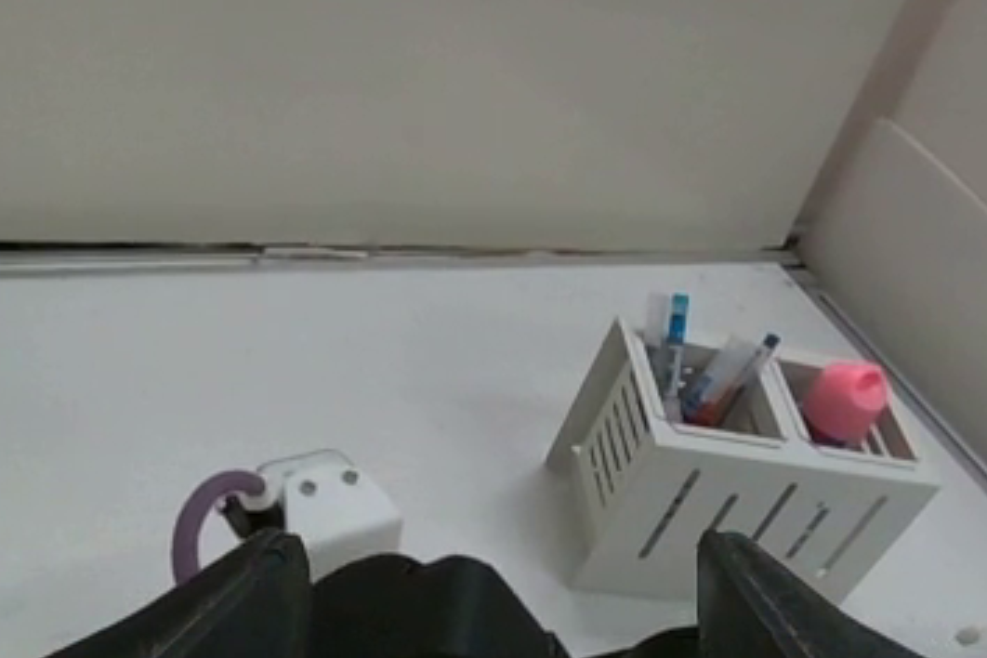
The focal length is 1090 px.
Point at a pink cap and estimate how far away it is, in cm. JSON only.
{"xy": [848, 400], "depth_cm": 63.2}
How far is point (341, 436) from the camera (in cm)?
67.9
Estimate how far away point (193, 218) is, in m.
0.75
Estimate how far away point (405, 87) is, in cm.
76.3
